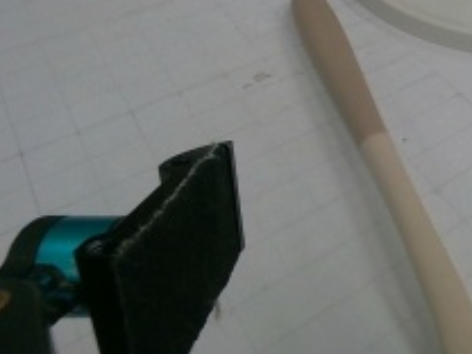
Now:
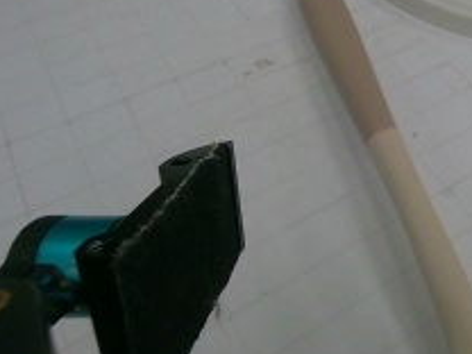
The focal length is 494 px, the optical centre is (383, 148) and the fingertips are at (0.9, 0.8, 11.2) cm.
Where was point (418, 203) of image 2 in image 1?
[408, 200]
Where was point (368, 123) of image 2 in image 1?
[361, 128]
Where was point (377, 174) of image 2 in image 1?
[369, 177]
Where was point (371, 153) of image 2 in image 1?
[363, 156]
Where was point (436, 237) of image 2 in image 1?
[425, 231]
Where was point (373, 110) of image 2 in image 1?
[365, 116]
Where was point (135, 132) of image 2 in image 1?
[141, 142]
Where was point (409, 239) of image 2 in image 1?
[400, 234]
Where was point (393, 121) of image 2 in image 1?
[384, 127]
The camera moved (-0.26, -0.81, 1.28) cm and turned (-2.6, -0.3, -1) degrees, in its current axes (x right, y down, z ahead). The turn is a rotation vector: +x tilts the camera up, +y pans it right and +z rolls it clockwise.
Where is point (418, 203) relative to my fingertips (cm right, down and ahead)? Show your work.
Match in image 1: (408, 200)
Lens distortion: small
With the camera's turn undone = (408, 200) rotated by (2.6, 0.3, 1) degrees = (410, 178)
Parallax in y = 178 - 203 = -25 px
Pixels from centre = 178 - 148 = 30 px
Depth = (focal length × move down - pixels from centre × move ahead) / parallax = (494 × (-0.81) - 30 × 1.28) / (-25) = (-400.14 - 38.4) / (-25) = -438.54 / (-25) = 17.5 cm
Right of the camera = (x - centre x) × depth / focal length = (418 - 383) × 17.5 / 494 = 1.2 cm
Down from the camera = (y - centre y) × depth / focal length = (203 - 148) × 17.5 / 494 = 1.9 cm
From the fingertips = (right, down, depth) - fingertips = (1.2, 1.9, 17.5) - (0.9, 0.8, 11.2) = (0.3, 1.1, 6.3) cm
Would the fingertips close on that exact spot? no
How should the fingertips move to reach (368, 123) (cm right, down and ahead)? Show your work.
Match in image 1: (361, 128)
Lens distortion: small
With the camera's turn undone = (361, 128) rotated by (2.6, 0.3, 1) degrees = (364, 105)
Parallax in y = 105 - 123 = -18 px
Pixels from centre = 105 - 148 = -43 px
Depth = (focal length × move down - pixels from centre × move ahead) / parallax = (494 × (-0.81) - (-43) × 1.28) / (-18) = (-400.14 - (-55.04)) / (-18) = -345.1 / (-18) = 19.2 cm
Right of the camera = (x - centre x) × depth / focal length = (368 - 383) × 19.2 / 494 = -0.6 cm
Down from the camera = (y - centre y) × depth / focal length = (123 - 148) × 19.2 / 494 = -1.0 cm
From the fingertips = (right, down, depth) - fingertips = (-0.6, -1.0, 19.2) - (0.9, 0.8, 11.2) = (-1.5, -1.8, 8.0) cm
Would the fingertips close on that exact spot? no
